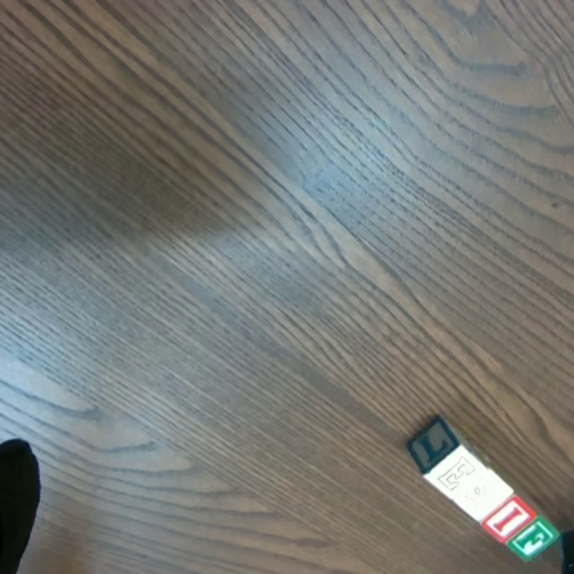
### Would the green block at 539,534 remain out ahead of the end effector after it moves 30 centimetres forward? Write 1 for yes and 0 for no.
0

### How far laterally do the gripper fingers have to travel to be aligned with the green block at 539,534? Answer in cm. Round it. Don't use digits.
Right sixteen centimetres.

